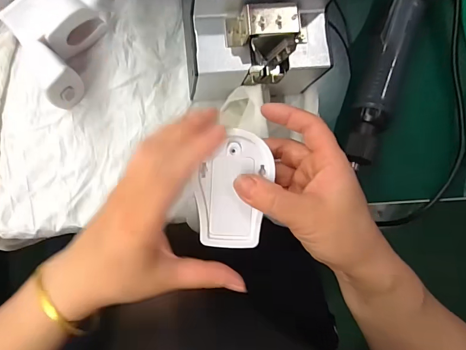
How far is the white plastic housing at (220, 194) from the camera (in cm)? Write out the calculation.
Endpoints: (247, 131), (217, 247)
Real span ≈ 9.1 cm
Span in the image = √((247 - 217)² + (247 - 131)²) = 120 px
Focal length ≈ 340 px
Depth = focal length × real span / span in the image = 340 × 9.1 / 120 = 25.8 cm
